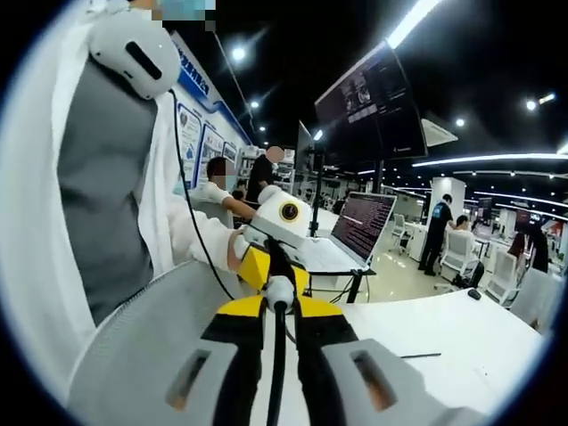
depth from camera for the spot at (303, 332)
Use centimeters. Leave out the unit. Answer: 6.8
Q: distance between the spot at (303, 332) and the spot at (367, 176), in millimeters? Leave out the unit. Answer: 4728
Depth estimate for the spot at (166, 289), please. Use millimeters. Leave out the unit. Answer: 205
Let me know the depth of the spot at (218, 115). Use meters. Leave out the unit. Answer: 2.844
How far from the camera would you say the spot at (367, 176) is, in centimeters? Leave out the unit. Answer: 422.8
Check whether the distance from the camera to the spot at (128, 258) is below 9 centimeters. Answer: No.
